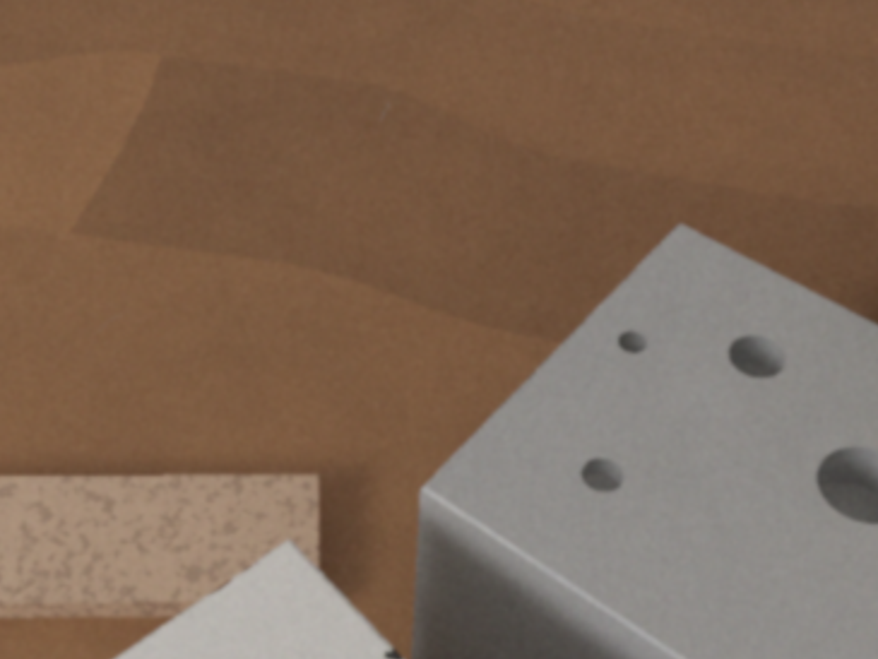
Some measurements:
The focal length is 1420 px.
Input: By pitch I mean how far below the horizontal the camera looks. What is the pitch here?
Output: roughly 49°
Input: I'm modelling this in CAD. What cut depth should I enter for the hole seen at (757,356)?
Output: roughly 7 millimetres
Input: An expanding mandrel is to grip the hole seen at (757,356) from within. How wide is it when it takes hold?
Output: roughly 9 millimetres
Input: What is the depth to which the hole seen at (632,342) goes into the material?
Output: roughly 4 millimetres
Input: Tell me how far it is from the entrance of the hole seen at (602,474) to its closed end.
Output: roughly 4 millimetres
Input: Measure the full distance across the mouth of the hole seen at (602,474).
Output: roughly 6 millimetres
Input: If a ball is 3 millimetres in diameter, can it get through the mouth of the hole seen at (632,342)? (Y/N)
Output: Y
